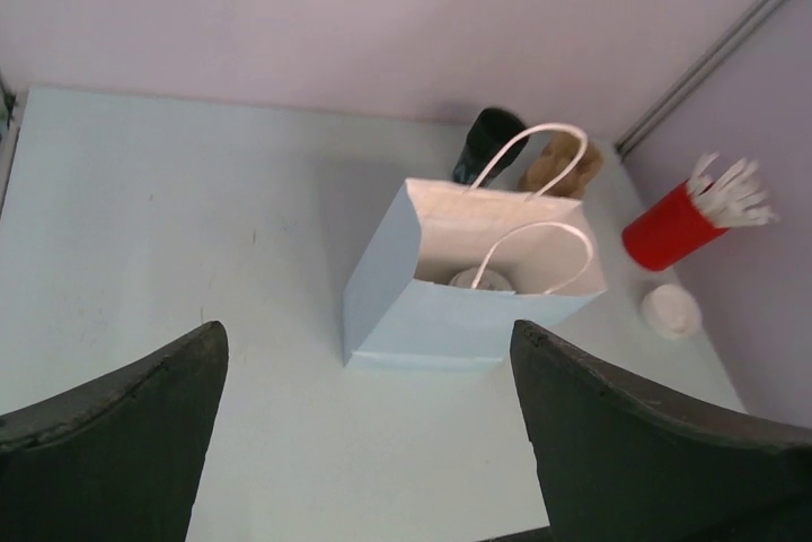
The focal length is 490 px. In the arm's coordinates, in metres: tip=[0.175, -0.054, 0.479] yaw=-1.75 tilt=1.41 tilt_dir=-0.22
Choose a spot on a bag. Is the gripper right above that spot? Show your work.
Bag: at (422, 324)
Going straight down, the gripper lands at: (261, 493)
Offset right in the image ≈ 0.141 m
Offset up in the image ≈ 0.153 m
Image right, in the arm's axes = (cos(yaw), sin(yaw)) = (cos(-1.75), sin(-1.75)) = (-0.178, -0.984)
Image up, in the arm's axes = (-sin(yaw), cos(yaw)) = (0.984, -0.178)
Move = offset right · image right + offset up · image up = 0.141 · (-0.178, -0.984) + 0.153 · (0.984, -0.178) = (0.125, -0.166) m
New position = tip + move = (0.175, -0.054) + (0.125, -0.166) = (0.300, -0.220) m
Distance to move = √(0.125² + (-0.166)²) = 0.208 m
Lined up (within 0.02 m)? 0.208 ≥ 0.02, so no
